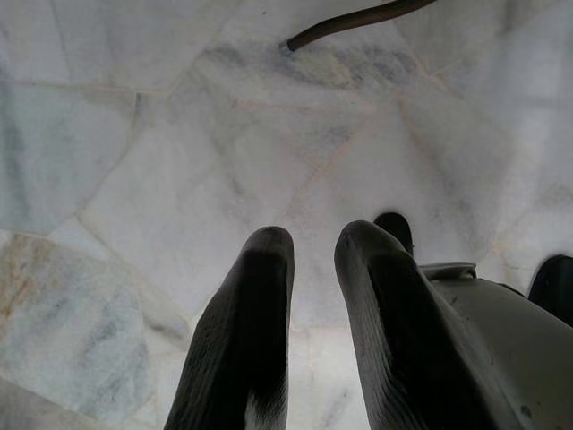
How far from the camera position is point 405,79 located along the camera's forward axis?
0.627 m

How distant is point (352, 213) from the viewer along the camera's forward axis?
64.7 centimetres

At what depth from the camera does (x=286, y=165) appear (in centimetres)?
66.2

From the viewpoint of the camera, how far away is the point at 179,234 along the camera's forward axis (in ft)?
2.305

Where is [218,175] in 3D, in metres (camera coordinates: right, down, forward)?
(-0.134, -0.073, 0.686)

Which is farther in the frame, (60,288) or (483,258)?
(60,288)

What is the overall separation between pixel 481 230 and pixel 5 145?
958 millimetres

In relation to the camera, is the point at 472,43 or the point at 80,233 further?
the point at 80,233

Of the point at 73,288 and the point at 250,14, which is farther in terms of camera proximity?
the point at 73,288

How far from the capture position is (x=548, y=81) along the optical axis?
59.7 centimetres

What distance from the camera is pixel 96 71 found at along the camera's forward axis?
28.47 inches

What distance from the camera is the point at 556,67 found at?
23.40 inches

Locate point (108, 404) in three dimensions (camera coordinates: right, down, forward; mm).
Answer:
(-367, 390, 733)

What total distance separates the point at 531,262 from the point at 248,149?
1.742 ft

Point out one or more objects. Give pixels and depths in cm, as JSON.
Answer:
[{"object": "pale marble-tile floor", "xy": [134, 134], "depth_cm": 71.1}]

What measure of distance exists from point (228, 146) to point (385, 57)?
321 mm

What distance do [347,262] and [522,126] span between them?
659 mm

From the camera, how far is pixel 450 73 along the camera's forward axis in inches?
24.29
